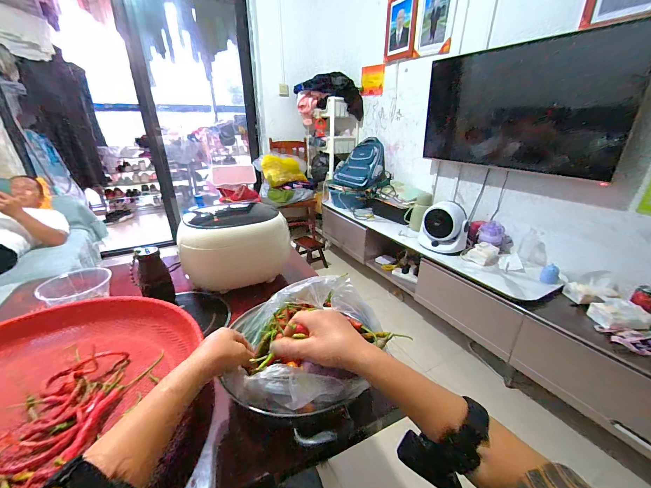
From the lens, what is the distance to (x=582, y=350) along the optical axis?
1.00m

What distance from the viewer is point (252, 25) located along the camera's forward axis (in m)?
2.26

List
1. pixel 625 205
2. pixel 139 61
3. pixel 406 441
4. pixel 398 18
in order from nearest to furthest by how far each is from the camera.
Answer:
1. pixel 406 441
2. pixel 625 205
3. pixel 398 18
4. pixel 139 61

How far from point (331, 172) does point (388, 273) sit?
3.334 feet

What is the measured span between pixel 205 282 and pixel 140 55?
7.371ft

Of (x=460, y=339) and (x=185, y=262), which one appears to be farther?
(x=460, y=339)

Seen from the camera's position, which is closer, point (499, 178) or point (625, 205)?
point (625, 205)

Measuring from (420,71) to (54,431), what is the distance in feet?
6.99

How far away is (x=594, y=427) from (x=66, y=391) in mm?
1577

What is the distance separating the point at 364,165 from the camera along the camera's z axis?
2163 mm

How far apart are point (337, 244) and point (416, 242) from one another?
82.9 cm

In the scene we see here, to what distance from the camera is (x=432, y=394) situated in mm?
309

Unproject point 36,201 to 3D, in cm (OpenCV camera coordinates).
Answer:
(-179.9, -26.3, 175.4)

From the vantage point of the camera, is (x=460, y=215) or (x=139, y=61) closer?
(x=460, y=215)

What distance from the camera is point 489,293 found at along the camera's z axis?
1238mm

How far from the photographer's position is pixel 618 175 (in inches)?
41.30

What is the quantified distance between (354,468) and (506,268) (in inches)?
44.55

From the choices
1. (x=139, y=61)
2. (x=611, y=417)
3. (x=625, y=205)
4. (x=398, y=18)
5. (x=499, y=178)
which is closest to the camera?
(x=611, y=417)

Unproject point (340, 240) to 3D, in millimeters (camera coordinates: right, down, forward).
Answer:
(124, -30, 2294)

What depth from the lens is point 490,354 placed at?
1.38 metres

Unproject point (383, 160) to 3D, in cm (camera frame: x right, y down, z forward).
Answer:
(44.2, -63.1, 213.7)

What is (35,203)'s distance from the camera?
5.782 ft

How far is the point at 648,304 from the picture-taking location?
1068 millimetres
